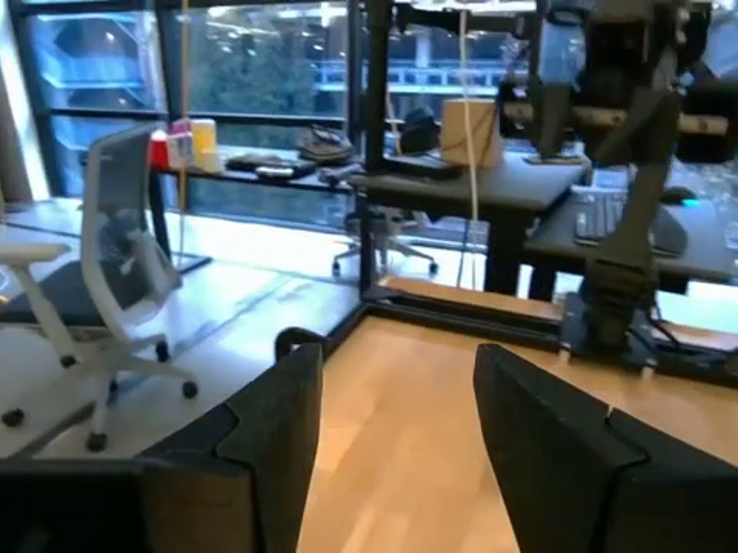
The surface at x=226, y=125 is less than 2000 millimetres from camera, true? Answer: No
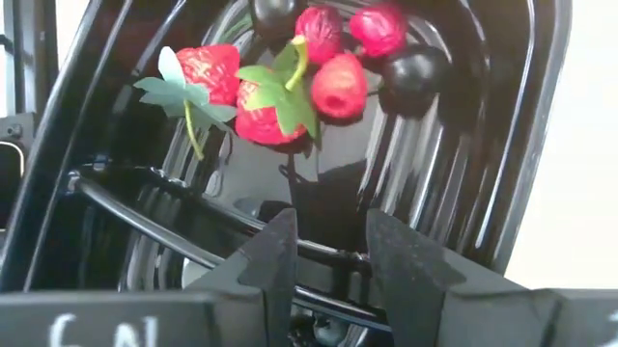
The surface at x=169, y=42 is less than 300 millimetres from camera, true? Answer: Yes
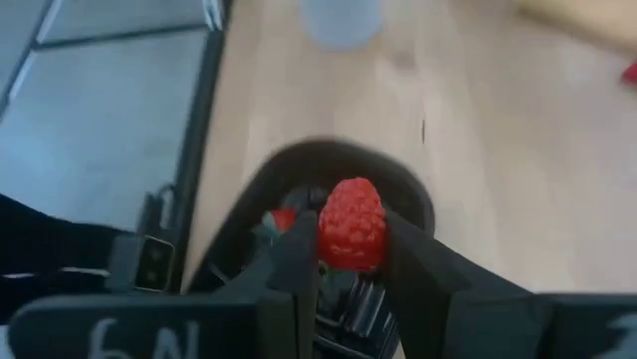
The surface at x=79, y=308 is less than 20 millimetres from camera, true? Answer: No
